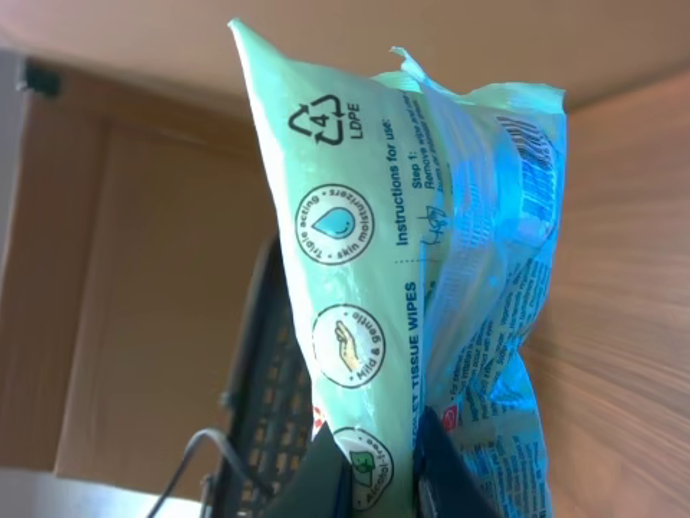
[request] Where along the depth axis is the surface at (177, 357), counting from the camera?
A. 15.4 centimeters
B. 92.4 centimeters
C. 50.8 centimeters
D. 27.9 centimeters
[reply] B. 92.4 centimeters
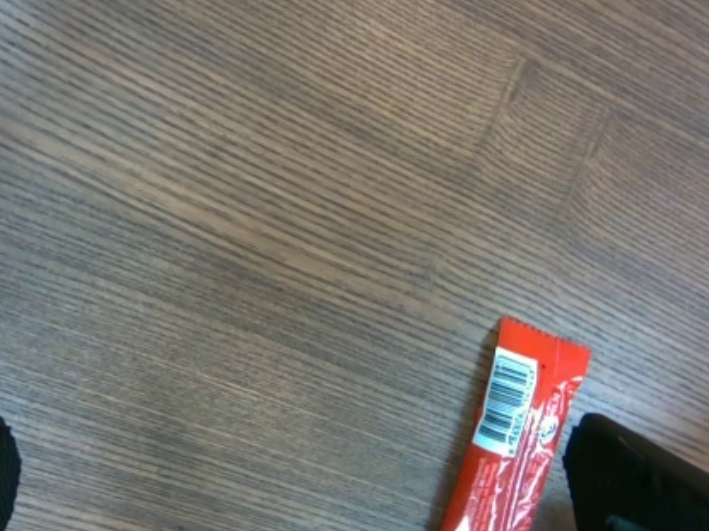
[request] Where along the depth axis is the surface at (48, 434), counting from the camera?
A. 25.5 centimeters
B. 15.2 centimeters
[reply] B. 15.2 centimeters
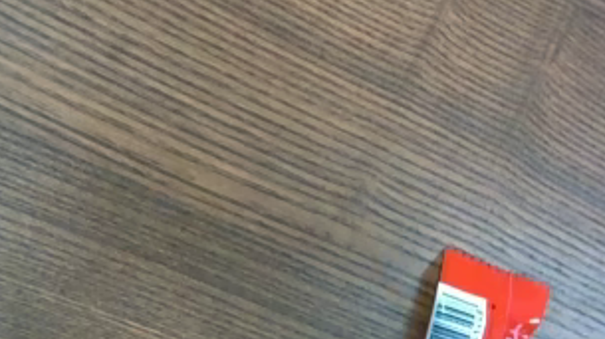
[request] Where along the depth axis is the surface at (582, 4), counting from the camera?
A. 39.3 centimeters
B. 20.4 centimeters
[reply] B. 20.4 centimeters
